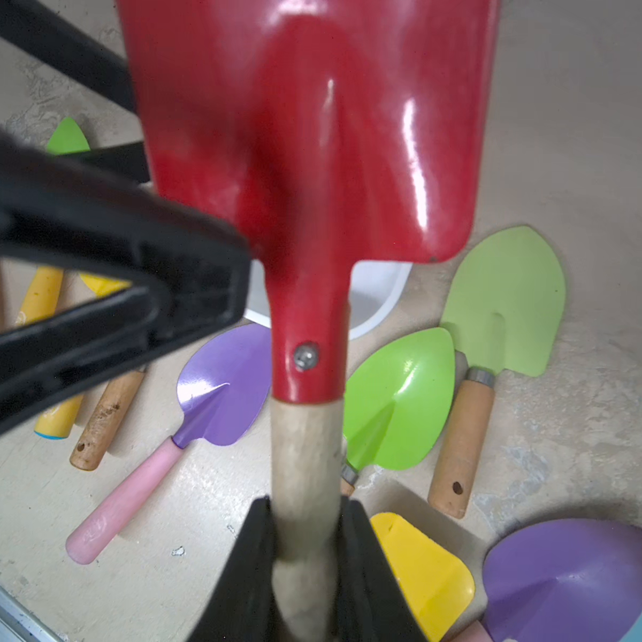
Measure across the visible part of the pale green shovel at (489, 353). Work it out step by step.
True span ~ 19.7 cm
Opposite edges: (442, 511), (528, 227)
Apparent span = sqrt((528 - 442)**2 + (511 - 227)**2) = 297 px
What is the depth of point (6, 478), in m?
0.332
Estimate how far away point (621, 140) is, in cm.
26.7
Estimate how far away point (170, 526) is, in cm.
29.4
